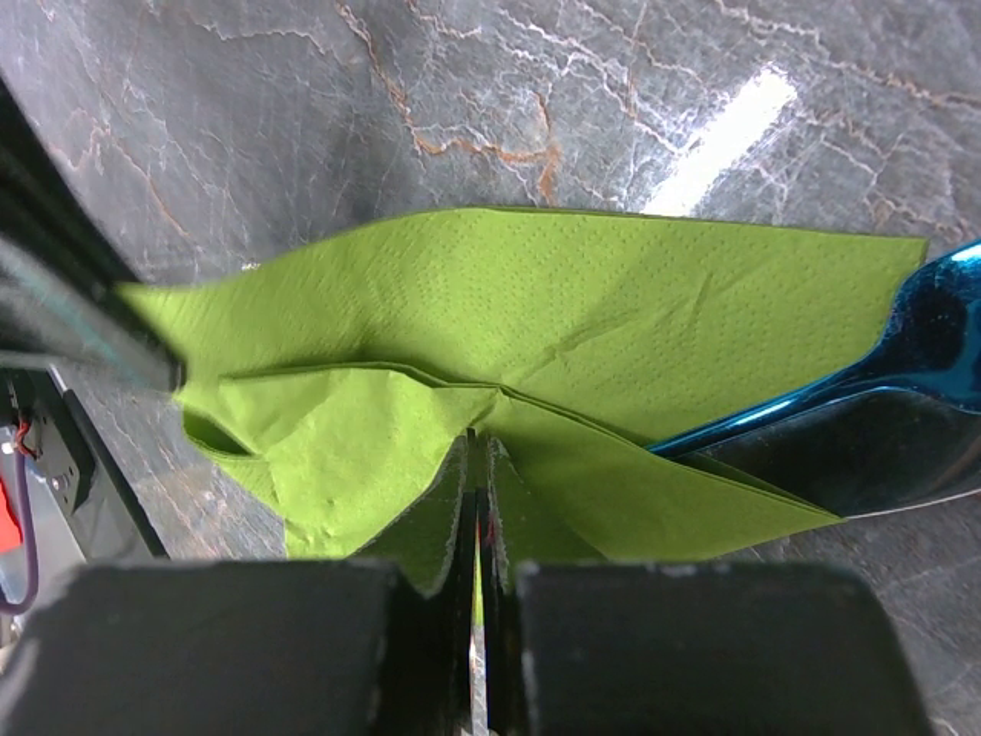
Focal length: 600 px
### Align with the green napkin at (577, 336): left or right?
right

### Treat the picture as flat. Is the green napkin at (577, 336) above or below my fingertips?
above

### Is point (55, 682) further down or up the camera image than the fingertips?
down

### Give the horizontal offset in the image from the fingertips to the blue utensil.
right by 7 centimetres

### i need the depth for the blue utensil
9 centimetres

